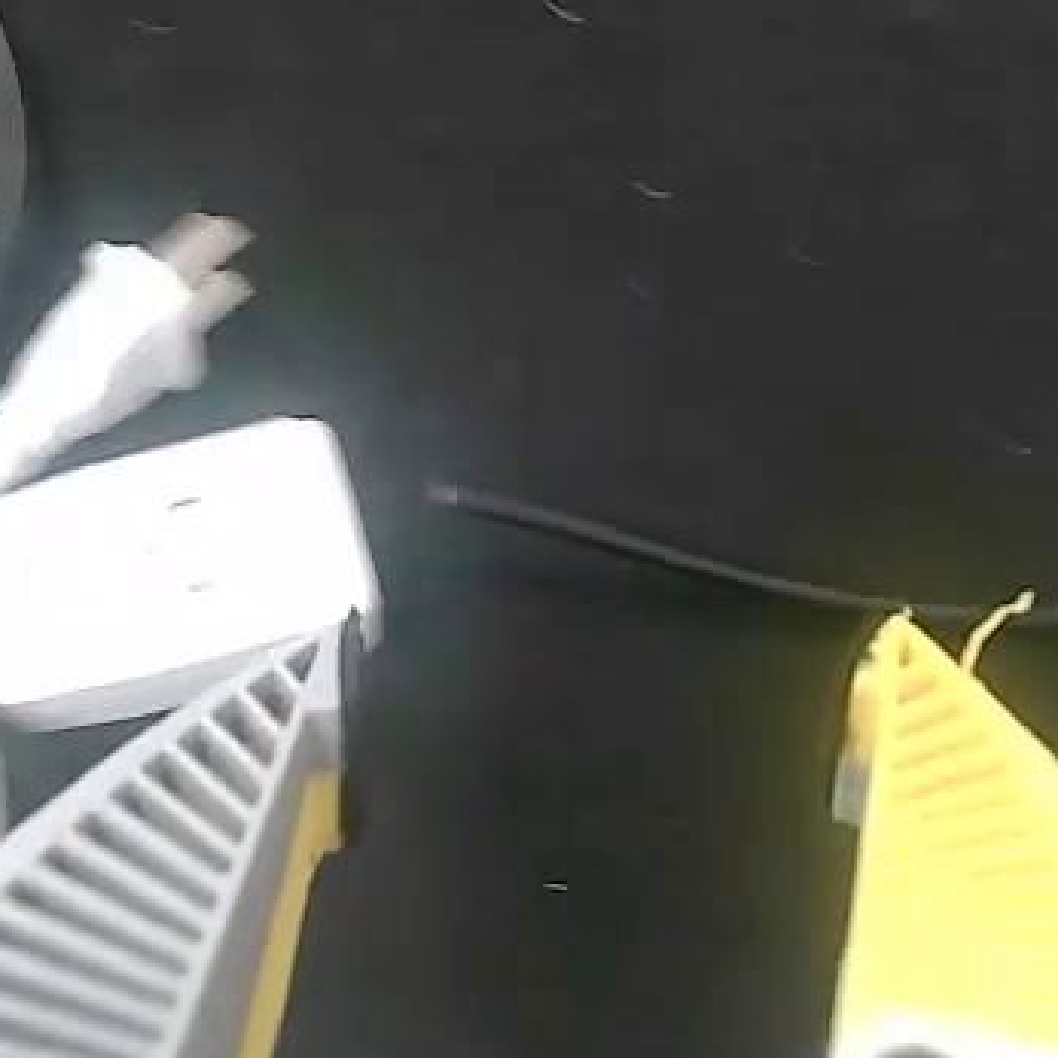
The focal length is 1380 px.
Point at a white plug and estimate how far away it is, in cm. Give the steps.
Location: (123, 343)
Edge pixels: (49, 317), (156, 393)
Size in pixels = sqrt((156 - 49)^2 + (393 - 317)^2) = 131 px
Physical size: about 1.9 cm
Depth = focal length * physical size / size in pixels = 1380 * 1.9 / 131 = 20.0 cm
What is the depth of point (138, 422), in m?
0.208
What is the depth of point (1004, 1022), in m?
0.081
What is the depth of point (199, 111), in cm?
23.6
